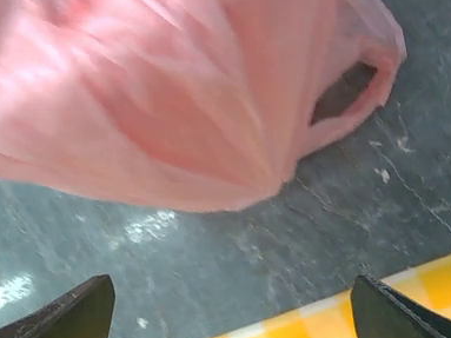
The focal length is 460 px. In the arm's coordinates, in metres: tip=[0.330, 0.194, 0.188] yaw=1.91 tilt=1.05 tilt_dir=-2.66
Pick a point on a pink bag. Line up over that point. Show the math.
Pink bag: at (11, 64)
Spot straight below the gripper: (296, 295)
Error right in the picture ≈ -0.043 m
Error up in the picture ≈ 0.055 m
Picture right, in the arm's axes = (cos(yaw), sin(yaw)) = (cos(1.91), sin(1.91)) = (-0.333, 0.943)
Picture up, in the arm's axes = (-sin(yaw), cos(yaw)) = (-0.943, -0.333)
Move = error right * picture right + error up * picture up = -0.043 * (-0.333, 0.943) + 0.055 * (-0.943, -0.333) = (-0.038, -0.059) m
Target = tip + move = (0.330, 0.194) + (-0.038, -0.059) = (0.292, 0.135) m
Length of the move = sqrt((-0.038)^2 + (-0.059)^2) = 0.070 m
Lined up before the move (within 0.02 m)? 0.070 >= 0.02, so no
